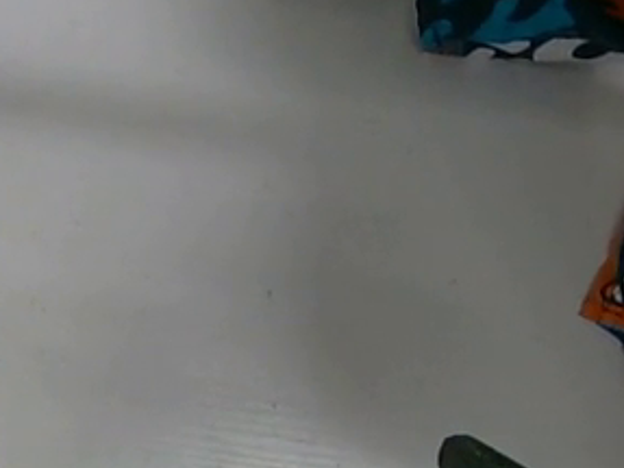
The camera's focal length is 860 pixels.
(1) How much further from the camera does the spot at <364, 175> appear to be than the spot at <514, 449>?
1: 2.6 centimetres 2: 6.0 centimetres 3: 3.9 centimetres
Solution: 2: 6.0 centimetres
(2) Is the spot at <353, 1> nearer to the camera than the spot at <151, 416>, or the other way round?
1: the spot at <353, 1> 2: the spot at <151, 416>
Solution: 2: the spot at <151, 416>
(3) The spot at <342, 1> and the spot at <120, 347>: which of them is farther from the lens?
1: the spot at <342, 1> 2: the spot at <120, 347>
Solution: 1: the spot at <342, 1>
